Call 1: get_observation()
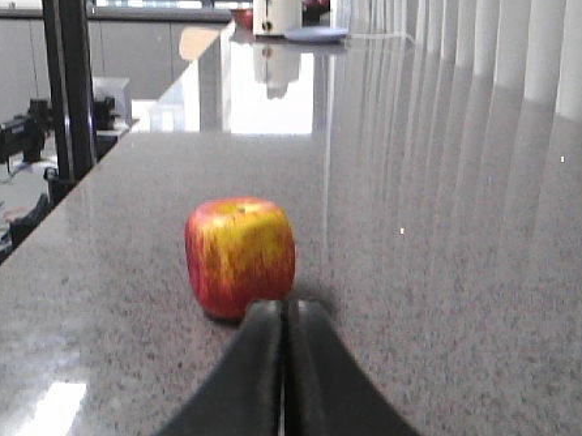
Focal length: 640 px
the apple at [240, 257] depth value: 14.5 inches
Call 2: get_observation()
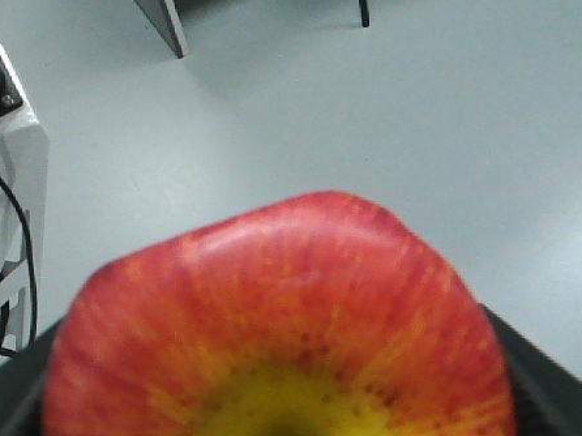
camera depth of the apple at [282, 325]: 3.5 inches
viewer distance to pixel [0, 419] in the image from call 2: 3.3 inches
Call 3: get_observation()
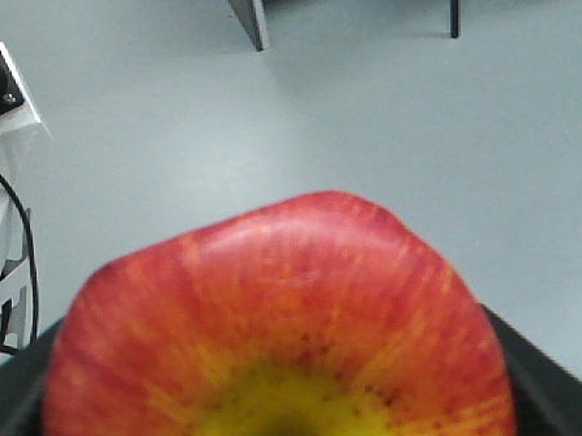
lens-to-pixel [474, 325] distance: 3.7 inches
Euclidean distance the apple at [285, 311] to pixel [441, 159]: 53.0 inches
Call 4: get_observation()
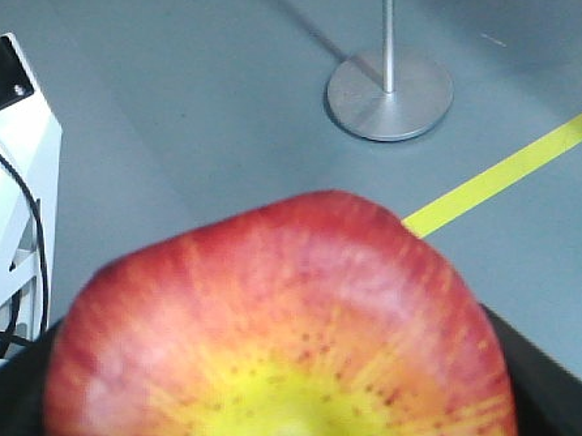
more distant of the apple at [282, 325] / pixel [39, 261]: pixel [39, 261]
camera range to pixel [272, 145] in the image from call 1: 30.1 inches
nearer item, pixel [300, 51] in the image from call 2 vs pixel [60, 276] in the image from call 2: pixel [60, 276] in the image from call 2
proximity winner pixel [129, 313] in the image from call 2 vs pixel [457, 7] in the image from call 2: pixel [129, 313] in the image from call 2
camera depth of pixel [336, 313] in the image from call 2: 3.5 inches
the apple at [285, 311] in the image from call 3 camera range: 3.5 inches
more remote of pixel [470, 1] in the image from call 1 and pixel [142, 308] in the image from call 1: pixel [470, 1] in the image from call 1
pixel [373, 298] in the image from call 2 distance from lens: 3.5 inches
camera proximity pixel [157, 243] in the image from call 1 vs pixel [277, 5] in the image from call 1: pixel [157, 243] in the image from call 1
